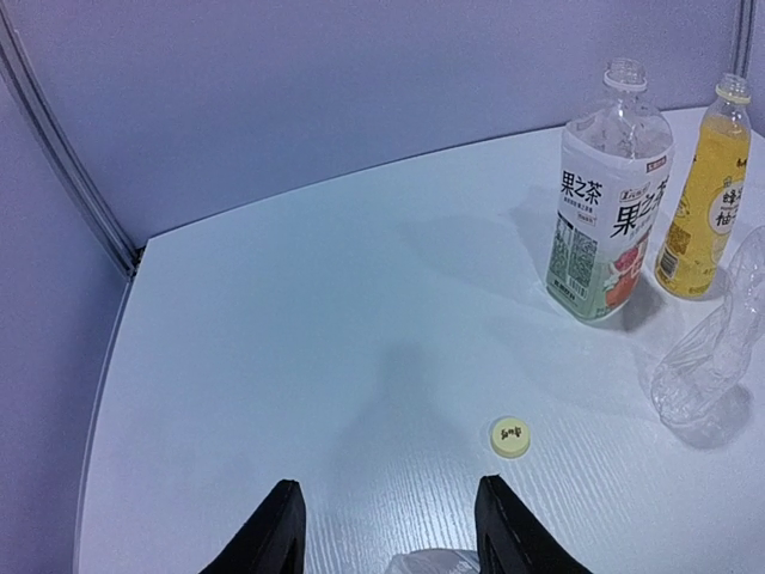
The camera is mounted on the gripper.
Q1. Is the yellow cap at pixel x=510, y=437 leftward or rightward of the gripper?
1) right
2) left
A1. 1

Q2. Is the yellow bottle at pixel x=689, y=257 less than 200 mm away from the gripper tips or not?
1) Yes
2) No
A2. 2

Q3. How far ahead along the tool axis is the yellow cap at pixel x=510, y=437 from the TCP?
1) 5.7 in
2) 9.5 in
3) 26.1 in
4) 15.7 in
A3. 1

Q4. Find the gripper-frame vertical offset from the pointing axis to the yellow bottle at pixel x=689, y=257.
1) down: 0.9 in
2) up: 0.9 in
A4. 1

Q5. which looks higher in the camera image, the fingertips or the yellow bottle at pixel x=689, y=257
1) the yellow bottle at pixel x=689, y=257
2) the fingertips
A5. 1

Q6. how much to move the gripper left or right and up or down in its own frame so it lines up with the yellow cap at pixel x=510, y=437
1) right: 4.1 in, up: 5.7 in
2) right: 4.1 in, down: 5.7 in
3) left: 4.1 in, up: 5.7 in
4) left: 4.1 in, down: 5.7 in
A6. 2

